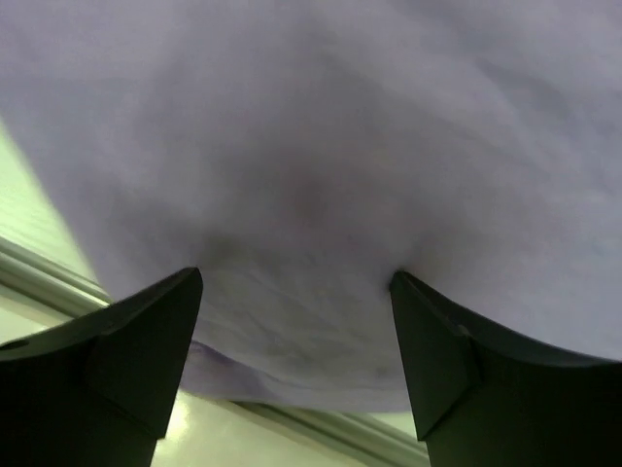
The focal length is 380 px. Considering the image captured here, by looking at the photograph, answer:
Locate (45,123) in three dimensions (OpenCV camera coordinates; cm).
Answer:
(-9.4, -4.1, 13.3)

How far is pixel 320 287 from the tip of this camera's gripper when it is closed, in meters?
0.012

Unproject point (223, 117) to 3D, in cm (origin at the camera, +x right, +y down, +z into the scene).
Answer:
(-2.9, -4.0, 12.4)

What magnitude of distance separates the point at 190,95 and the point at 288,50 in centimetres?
3.5

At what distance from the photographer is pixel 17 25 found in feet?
0.386

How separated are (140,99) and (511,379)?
129mm

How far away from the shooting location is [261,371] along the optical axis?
0.596 ft

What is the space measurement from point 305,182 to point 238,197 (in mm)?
26

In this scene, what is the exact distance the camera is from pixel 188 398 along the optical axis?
0.198m

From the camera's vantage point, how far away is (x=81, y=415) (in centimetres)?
7.5

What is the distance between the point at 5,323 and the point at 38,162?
3.66 inches

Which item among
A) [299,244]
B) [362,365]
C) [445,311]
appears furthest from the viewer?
[362,365]

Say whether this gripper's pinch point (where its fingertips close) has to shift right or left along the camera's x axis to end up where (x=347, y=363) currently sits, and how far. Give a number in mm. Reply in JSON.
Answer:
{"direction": "right", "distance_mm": 23}

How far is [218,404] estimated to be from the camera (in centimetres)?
20.0

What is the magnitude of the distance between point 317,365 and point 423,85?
0.124 m

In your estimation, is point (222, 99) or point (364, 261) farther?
point (364, 261)

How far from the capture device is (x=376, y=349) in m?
0.167

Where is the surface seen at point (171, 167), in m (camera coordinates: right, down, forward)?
(-0.050, -0.026, 0.136)

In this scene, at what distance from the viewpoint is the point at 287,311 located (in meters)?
0.164

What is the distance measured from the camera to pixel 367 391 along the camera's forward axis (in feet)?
0.587

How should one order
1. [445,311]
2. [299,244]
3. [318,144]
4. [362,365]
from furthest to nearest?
1. [362,365]
2. [299,244]
3. [318,144]
4. [445,311]

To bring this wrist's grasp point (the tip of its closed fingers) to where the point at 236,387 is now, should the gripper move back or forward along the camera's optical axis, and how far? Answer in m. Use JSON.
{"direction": "forward", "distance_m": 0.039}

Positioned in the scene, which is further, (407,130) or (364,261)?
(364,261)

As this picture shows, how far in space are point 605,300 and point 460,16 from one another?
11.5 centimetres

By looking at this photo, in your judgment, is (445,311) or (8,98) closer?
(445,311)

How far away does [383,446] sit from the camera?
0.667ft

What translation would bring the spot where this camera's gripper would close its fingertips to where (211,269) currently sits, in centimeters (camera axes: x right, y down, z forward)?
(-3.5, -0.4, 0.8)
